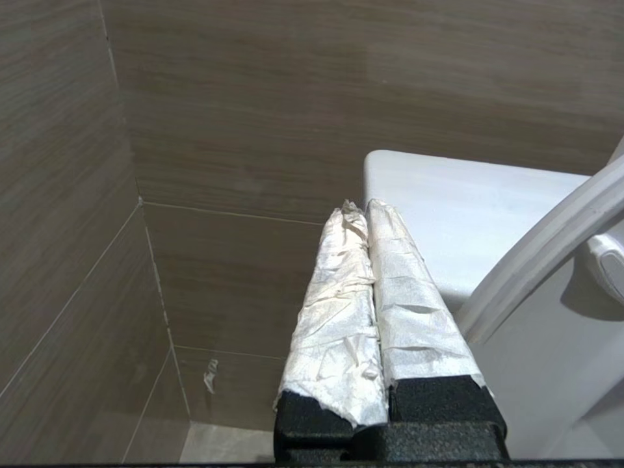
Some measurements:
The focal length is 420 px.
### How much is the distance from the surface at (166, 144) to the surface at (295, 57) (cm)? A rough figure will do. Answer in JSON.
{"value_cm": 17}

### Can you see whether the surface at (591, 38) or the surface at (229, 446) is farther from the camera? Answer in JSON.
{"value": "surface at (229, 446)"}

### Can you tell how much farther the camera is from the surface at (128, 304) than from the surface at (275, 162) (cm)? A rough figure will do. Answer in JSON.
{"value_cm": 7}

